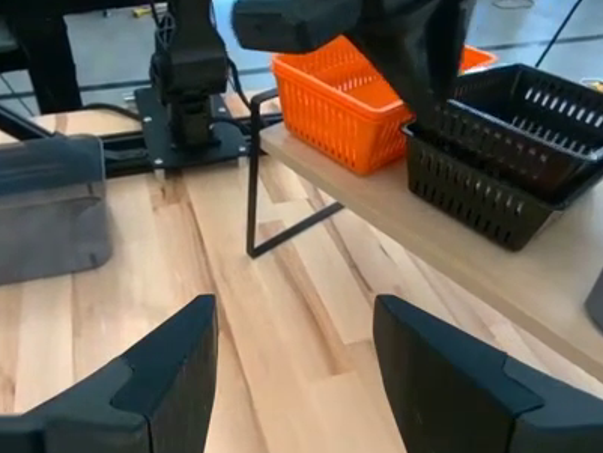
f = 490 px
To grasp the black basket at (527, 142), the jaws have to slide right.
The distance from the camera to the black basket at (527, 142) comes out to 0.268m.
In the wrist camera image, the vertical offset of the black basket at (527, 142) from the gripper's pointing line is 0.006m up.
